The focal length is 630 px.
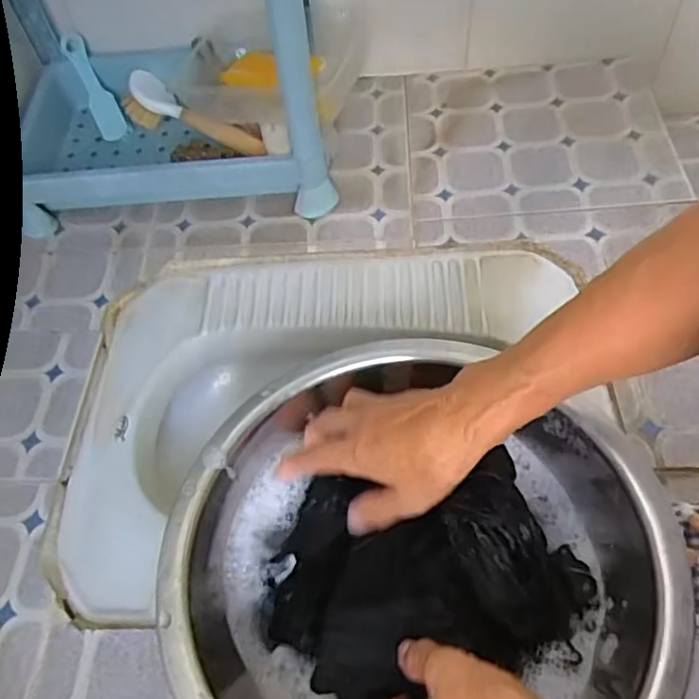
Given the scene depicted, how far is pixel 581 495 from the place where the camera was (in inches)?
19.47

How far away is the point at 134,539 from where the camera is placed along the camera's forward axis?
0.547 meters

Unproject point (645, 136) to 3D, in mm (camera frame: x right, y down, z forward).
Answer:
(351, -253, 742)

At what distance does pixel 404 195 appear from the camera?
729 millimetres

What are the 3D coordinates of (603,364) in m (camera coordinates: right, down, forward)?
(0.143, 0.008, 0.352)

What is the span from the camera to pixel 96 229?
743 millimetres

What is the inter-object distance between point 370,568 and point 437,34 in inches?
33.89

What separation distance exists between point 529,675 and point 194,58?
74.5 cm

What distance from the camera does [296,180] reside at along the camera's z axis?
0.698m

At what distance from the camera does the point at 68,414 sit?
60.9 cm

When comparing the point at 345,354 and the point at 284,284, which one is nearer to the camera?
the point at 345,354

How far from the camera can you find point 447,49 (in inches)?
39.78

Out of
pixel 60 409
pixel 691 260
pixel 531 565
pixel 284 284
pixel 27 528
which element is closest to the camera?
pixel 691 260

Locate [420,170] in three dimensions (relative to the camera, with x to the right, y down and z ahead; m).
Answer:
(0.084, -0.211, 0.742)

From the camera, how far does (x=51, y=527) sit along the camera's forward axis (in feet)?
1.796

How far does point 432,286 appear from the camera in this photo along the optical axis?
0.645 m

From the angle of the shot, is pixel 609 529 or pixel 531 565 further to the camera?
pixel 609 529

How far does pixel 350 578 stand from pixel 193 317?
0.357 m

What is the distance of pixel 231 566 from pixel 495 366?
0.802ft

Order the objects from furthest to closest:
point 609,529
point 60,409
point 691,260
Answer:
point 60,409, point 609,529, point 691,260

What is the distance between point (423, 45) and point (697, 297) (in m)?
0.818

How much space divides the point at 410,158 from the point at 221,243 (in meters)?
0.246

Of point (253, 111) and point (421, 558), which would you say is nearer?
point (421, 558)
